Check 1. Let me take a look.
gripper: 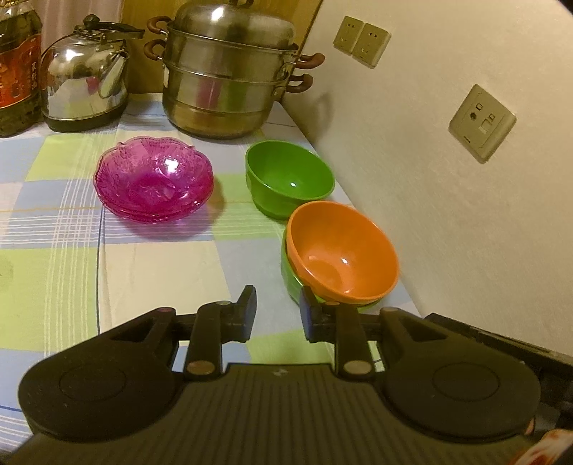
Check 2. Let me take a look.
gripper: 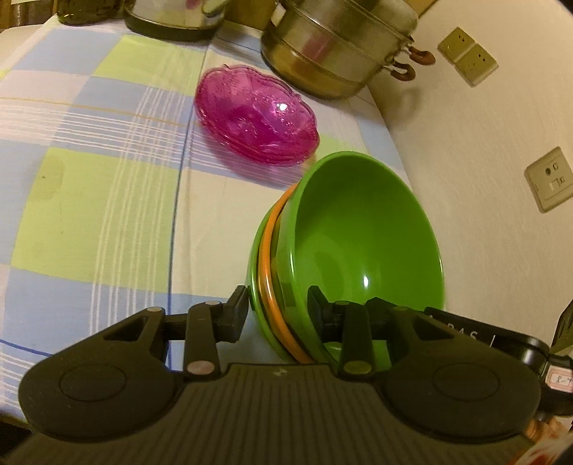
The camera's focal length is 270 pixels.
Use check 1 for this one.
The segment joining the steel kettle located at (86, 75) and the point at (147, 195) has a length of 31.3 centimetres.
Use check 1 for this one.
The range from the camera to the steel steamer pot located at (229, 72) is 41.6 centimetres.
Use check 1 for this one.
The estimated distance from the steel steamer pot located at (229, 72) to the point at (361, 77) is 27.5 centimetres.
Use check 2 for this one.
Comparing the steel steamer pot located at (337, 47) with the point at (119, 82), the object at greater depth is the steel steamer pot located at (337, 47).
